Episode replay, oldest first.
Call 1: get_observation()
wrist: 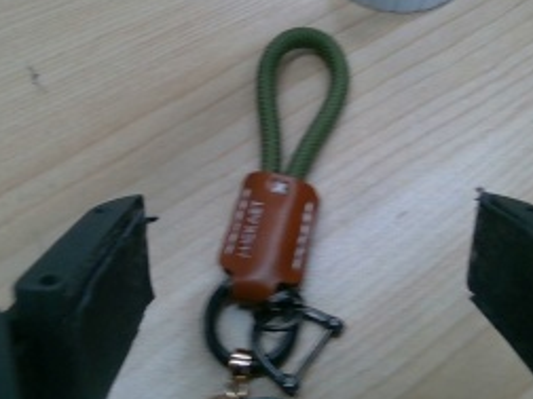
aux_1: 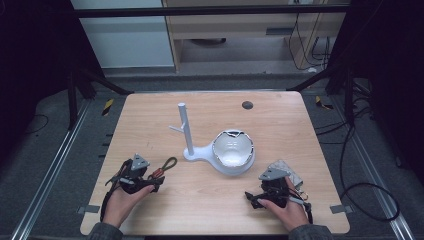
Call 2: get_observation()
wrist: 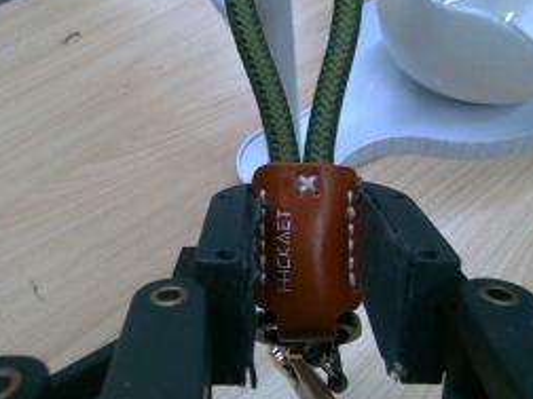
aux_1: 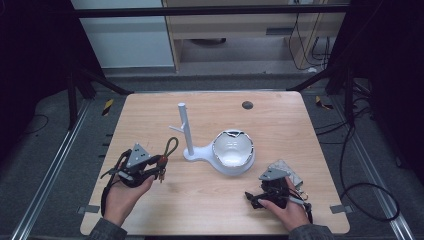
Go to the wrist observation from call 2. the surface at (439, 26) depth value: 0.228 m
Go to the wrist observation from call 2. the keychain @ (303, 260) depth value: 0.089 m
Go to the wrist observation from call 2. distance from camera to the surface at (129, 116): 0.320 m
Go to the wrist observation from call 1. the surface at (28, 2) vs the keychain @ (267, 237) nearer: the keychain @ (267, 237)
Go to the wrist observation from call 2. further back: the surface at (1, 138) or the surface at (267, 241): the surface at (1, 138)
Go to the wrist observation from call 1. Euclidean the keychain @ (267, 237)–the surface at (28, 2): 0.151 m
